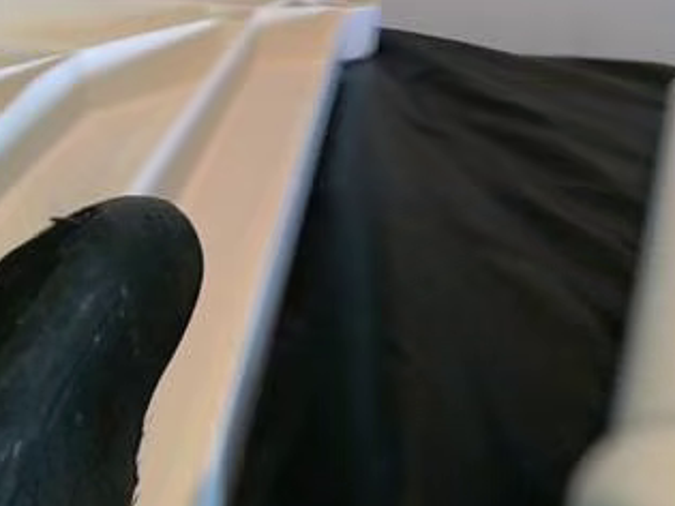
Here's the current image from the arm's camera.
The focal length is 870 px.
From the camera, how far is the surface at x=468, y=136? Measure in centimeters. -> 46.4
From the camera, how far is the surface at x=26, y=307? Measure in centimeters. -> 7.2
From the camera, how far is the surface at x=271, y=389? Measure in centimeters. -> 27.8
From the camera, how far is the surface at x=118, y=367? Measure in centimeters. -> 8.0
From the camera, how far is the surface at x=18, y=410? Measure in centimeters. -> 6.5
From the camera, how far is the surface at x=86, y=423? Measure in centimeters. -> 7.4
